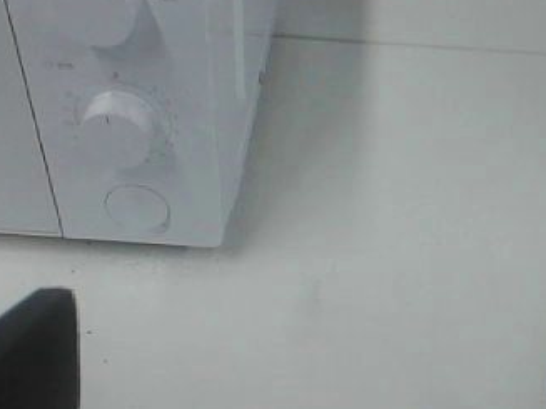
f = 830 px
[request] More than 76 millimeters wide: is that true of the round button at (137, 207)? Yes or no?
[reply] no
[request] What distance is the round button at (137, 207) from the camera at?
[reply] Roughly 457 millimeters from the viewpoint.
